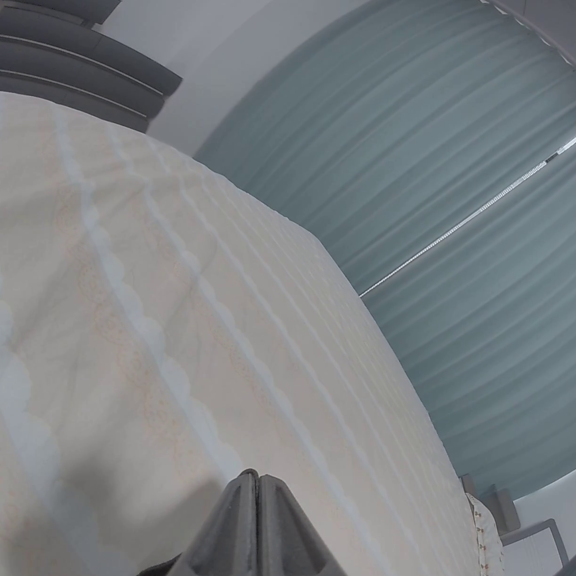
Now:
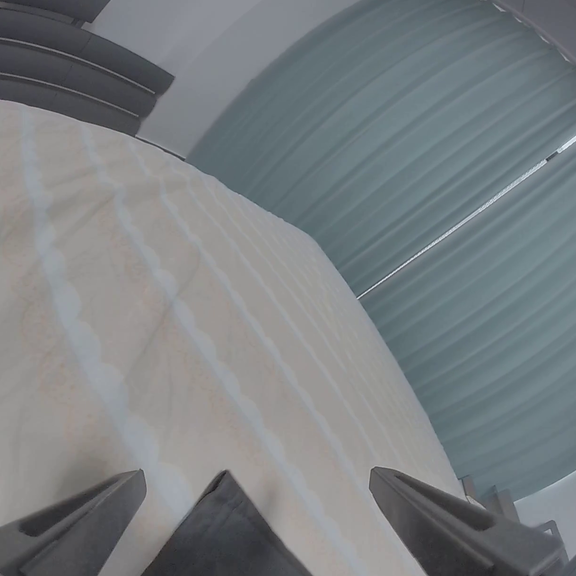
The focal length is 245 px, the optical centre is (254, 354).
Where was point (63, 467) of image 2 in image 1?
[113, 390]
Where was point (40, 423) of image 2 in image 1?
[95, 355]
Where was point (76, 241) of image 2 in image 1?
[117, 222]
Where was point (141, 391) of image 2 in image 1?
[175, 341]
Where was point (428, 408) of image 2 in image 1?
[428, 405]
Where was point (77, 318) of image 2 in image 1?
[123, 280]
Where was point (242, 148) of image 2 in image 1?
[248, 149]
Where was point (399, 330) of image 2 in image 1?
[400, 328]
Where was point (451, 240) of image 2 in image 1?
[451, 240]
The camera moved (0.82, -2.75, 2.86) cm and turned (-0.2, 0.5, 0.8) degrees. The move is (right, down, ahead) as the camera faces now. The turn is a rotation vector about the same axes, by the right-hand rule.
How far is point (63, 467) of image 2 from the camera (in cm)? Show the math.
In image 1: (113, 390)
Lens distortion: too large to triangulate
Depth ≈ 7.7 cm
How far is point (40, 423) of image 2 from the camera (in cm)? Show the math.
In image 1: (95, 355)
Lens distortion: too large to triangulate
Depth ≈ 7.8 cm
